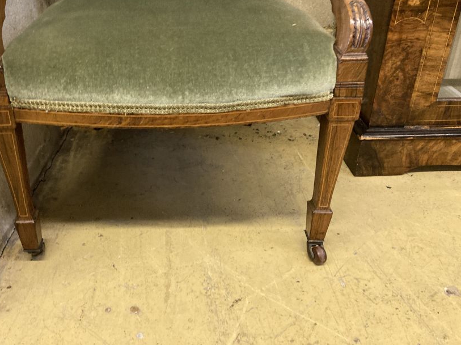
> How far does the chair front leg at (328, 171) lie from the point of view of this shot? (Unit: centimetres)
110.7 centimetres
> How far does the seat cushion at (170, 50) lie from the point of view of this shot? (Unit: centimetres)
97.9 centimetres
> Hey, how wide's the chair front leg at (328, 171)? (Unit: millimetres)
40 millimetres
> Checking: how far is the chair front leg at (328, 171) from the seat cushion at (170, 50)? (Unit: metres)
0.356 metres
